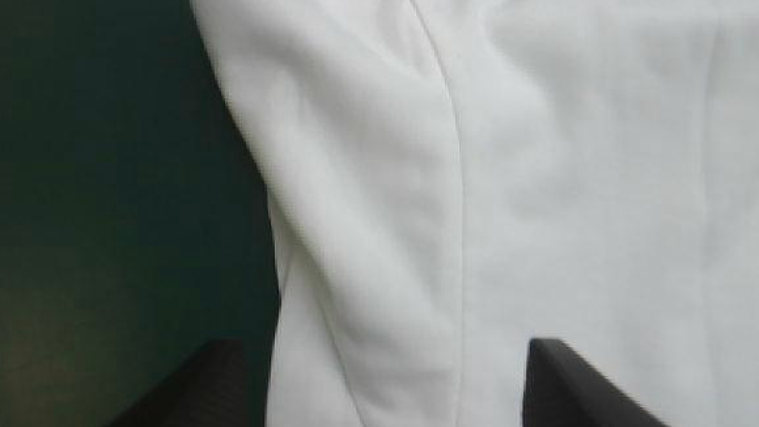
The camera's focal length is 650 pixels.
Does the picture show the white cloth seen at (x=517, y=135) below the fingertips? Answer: no
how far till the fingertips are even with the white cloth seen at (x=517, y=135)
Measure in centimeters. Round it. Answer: 10
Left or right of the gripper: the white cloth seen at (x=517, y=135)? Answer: right
